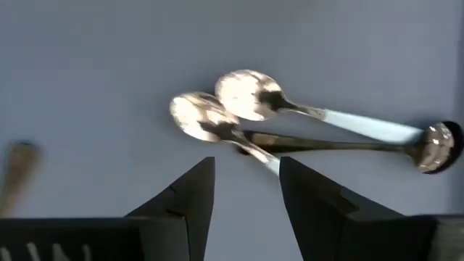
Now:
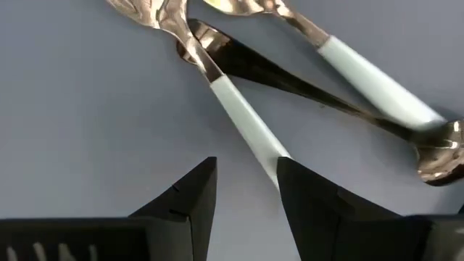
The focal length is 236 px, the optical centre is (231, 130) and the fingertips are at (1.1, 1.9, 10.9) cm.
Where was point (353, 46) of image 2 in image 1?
[342, 108]
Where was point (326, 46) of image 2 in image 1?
[325, 117]
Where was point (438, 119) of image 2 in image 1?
[417, 130]
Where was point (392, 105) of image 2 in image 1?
[382, 134]
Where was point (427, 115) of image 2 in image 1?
[408, 131]
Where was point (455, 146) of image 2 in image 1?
[437, 141]
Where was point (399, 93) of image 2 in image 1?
[383, 125]
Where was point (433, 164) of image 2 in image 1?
[429, 159]
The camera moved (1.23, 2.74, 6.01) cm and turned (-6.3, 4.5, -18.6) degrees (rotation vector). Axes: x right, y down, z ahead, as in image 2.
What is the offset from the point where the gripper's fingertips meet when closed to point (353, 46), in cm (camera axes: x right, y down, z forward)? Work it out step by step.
Same point in image 1: (342, 108)
Lens distortion: small
Without the rotation = (342, 108) rotated by (6.3, -4.5, 18.6) degrees = (326, 116)
Parallax in y = 116 − 46 = 70 px
Pixels from centre = 116 − 130 = -14 px
Depth = (focal length × move down − pixels from centre × move ahead) / parallax = (236 × 2.74 − (-14) × 6.01) / 70 = (646.64 − (-84.14)) / 70 = 730.78 / 70 = 10.4 cm
Right of the camera = (x − centre x) × depth / focal length = (353 − 231) × 10.4 / 236 = 5.4 cm
Down from the camera = (y − centre y) × depth / focal length = (46 − 130) × 10.4 / 236 = -3.7 cm
From the fingertips = (right, down, depth) − fingertips = (5.4, -3.7, 10.4) − (1.1, 1.9, 10.9) = (4.3, -5.6, -0.5) cm
Between the fingers? no
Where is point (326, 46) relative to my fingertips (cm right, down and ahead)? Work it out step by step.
Same point in image 1: (325, 117)
Lens distortion: small
Without the rotation = (325, 117) rotated by (6.3, -4.5, 18.6) degrees = (308, 119)
Parallax in y = 119 − 46 = 73 px
Pixels from centre = 119 − 130 = -11 px
Depth = (focal length × move down − pixels from centre × move ahead) / parallax = (236 × 2.74 − (-11) × 6.01) / 73 = (646.64 − (-66.11)) / 73 = 712.75 / 73 = 9.8 cm
Right of the camera = (x − centre x) × depth / focal length = (326 − 231) × 9.8 / 236 = 3.9 cm
Down from the camera = (y − centre y) × depth / focal length = (46 − 130) × 9.8 / 236 = -3.5 cm
From the fingertips = (right, down, depth) − fingertips = (3.9, -3.5, 9.8) − (1.1, 1.9, 10.9) = (2.8, -5.4, -1.1) cm
Between the fingers? no
